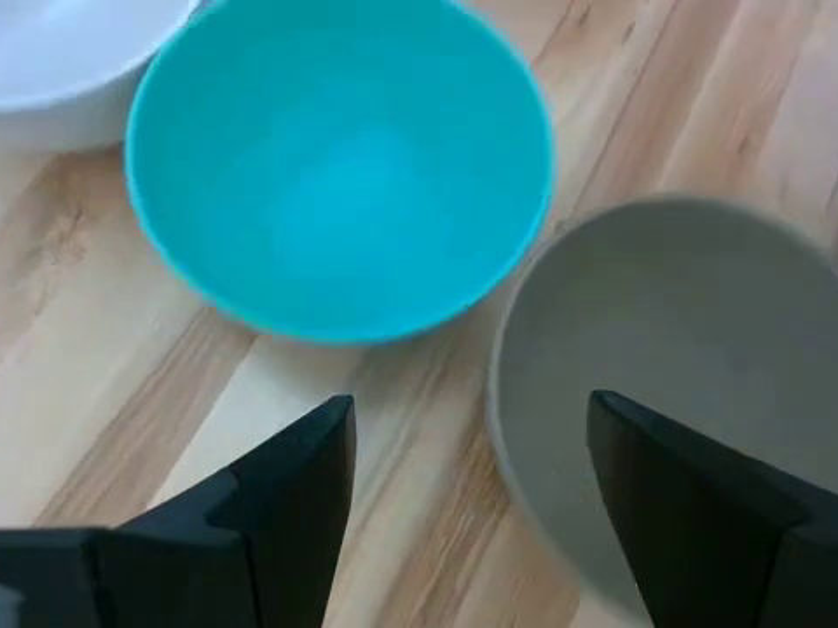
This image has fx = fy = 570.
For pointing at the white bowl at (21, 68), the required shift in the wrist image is up.
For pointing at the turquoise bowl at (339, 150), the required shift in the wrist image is up.
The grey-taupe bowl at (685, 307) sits 17.1 cm from the gripper's fingertips.
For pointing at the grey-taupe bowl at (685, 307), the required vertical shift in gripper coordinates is down.
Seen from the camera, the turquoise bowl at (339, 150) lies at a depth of 26.3 cm.
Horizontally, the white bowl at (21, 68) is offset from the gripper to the left.
